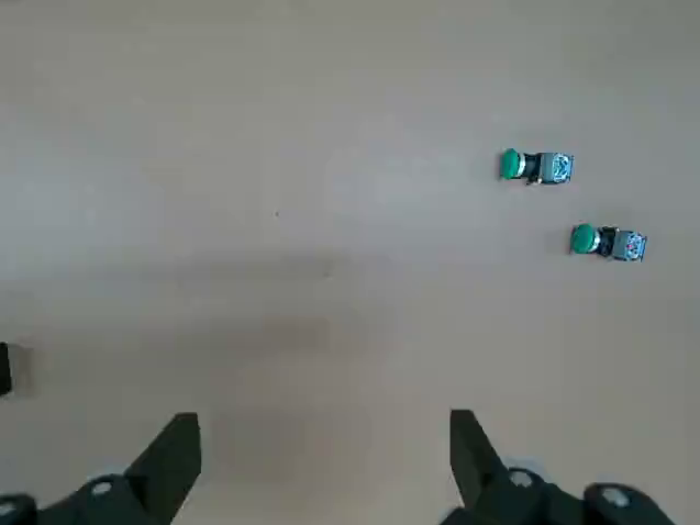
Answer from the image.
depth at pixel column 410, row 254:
55.0 cm
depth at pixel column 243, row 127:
54.0 cm
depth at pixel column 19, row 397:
58.6 cm
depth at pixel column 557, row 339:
55.5 cm
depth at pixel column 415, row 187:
54.0 cm
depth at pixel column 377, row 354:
56.5 cm
